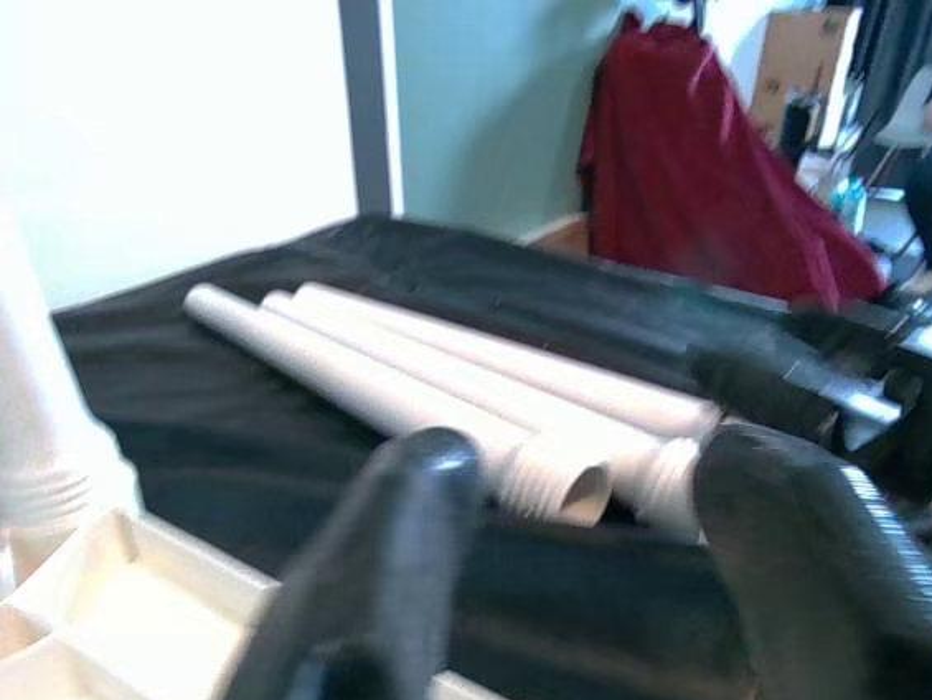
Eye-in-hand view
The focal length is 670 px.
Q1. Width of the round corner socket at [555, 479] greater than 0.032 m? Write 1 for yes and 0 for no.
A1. 1

